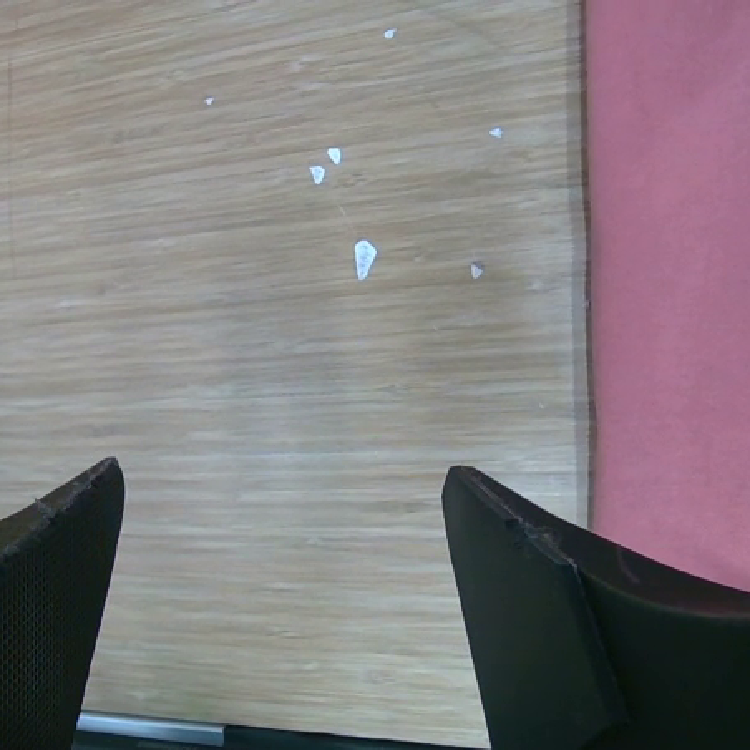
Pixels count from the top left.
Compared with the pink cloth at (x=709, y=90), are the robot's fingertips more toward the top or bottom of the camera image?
bottom

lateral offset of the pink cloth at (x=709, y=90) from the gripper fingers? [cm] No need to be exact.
15 cm right

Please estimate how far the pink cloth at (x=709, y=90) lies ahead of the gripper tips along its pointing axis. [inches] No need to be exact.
6 in

